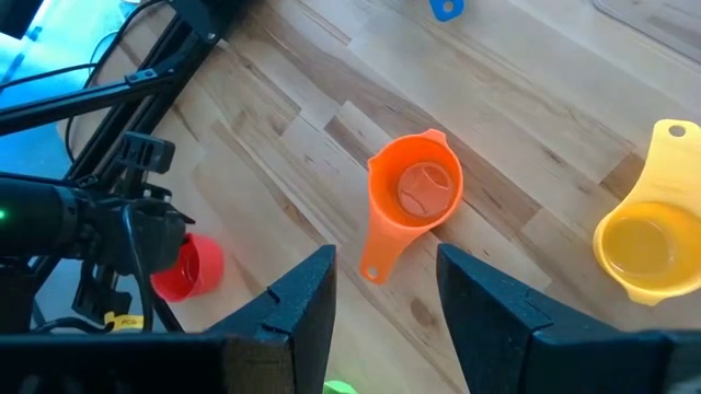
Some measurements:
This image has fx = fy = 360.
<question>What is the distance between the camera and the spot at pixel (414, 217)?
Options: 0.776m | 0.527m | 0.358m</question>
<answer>0.358m</answer>
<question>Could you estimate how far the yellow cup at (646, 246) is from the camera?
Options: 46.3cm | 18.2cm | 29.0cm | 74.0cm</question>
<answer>29.0cm</answer>
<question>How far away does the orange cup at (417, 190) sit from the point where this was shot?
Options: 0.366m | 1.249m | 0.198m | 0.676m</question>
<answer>0.366m</answer>
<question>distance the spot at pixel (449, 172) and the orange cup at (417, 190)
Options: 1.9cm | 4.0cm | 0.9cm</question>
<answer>4.0cm</answer>
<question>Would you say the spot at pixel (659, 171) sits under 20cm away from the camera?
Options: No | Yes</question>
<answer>No</answer>
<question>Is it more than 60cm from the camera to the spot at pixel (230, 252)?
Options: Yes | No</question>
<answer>No</answer>
